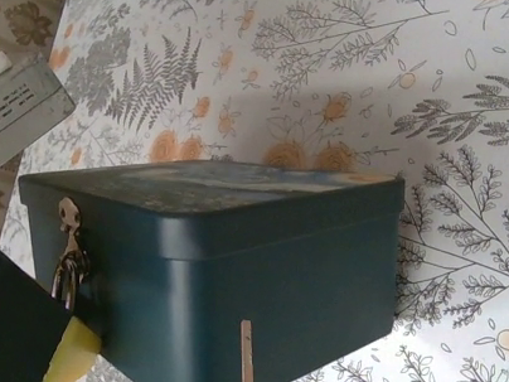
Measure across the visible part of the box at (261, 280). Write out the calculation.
Physical size ≈ 14.0 cm
Opposite edges: (82, 295), (394, 269)
Apparent size = √((394 − 82)² + (295 − 269)²) = 313 px
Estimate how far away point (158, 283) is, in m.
0.164
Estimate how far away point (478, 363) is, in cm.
22.0
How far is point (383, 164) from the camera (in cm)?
27.6
